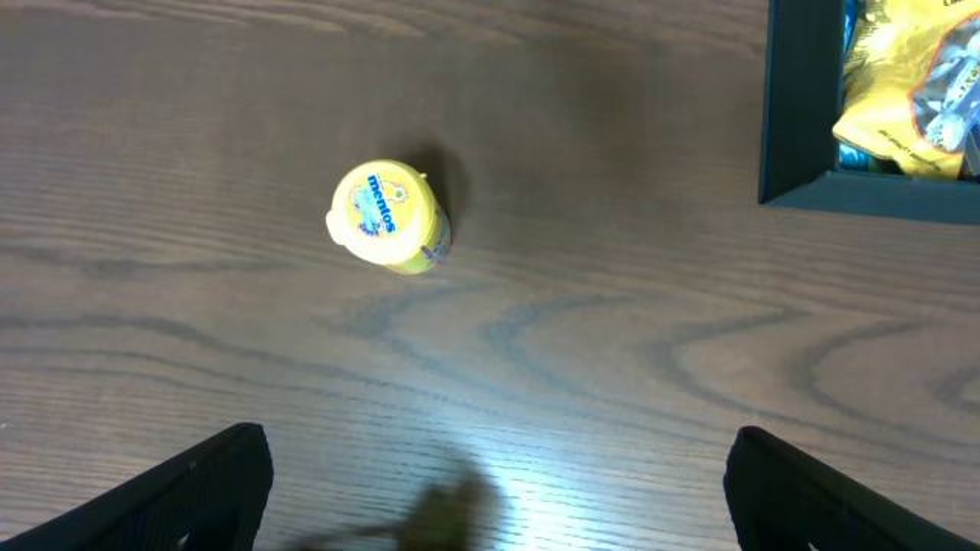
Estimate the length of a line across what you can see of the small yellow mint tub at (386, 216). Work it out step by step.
Real span ≈ 5.5 cm
Edges: (375, 264), (411, 168)
Span in the image = √((411 - 375)² + (264 - 168)²) = 103 px
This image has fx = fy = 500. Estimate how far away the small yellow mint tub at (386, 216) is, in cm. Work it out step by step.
Distance from the camera = focal length × real span / span in the image = 500 × 5.5 / 103 = 26.7 cm
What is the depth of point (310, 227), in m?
0.359
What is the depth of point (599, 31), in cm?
36.4
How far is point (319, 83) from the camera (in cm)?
36.9
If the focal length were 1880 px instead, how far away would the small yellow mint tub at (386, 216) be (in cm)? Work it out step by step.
Distance from the camera = focal length × real span / span in the image = 1880 × 5.5 / 103 = 100.4 cm
